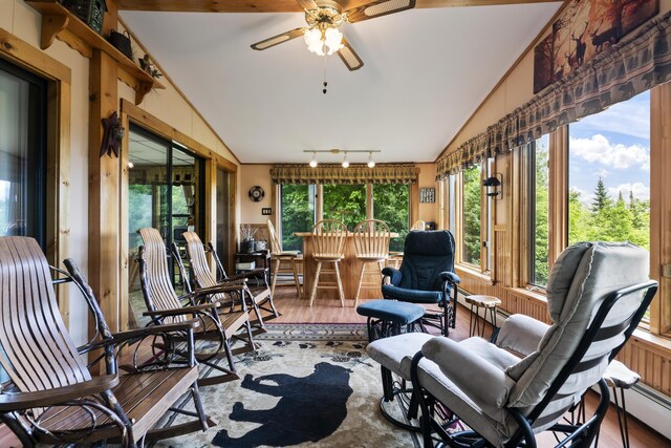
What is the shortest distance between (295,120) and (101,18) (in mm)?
2504

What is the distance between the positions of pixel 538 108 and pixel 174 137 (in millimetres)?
3627

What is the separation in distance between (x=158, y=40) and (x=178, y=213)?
1.92m

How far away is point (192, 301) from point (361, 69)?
2.88 metres

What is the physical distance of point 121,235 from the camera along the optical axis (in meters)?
2.62

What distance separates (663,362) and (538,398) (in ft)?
4.00

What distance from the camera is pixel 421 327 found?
318 cm

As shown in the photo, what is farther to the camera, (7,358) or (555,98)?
(555,98)

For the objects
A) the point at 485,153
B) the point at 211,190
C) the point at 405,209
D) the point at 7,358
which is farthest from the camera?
the point at 405,209

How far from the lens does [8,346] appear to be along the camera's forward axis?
1277mm

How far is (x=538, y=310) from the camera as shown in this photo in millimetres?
2691

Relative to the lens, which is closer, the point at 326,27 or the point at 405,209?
the point at 326,27

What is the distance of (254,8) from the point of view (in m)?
2.61

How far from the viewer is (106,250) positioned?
2.40 m

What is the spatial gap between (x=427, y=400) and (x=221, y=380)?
132 cm

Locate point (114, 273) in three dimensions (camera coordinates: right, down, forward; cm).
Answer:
(-176, 39, 250)

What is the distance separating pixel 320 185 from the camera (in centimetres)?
611

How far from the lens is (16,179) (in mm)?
1890

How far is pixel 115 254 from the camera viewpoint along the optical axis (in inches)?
99.0

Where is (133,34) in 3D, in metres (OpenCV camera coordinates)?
(-1.86, -1.75, 2.89)

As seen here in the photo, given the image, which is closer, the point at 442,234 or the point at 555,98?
the point at 555,98

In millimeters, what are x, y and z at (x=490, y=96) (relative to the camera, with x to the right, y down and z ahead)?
(1846, -1527, 3736)

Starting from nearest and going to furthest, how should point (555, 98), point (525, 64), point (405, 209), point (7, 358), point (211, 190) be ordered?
1. point (7, 358)
2. point (555, 98)
3. point (525, 64)
4. point (211, 190)
5. point (405, 209)
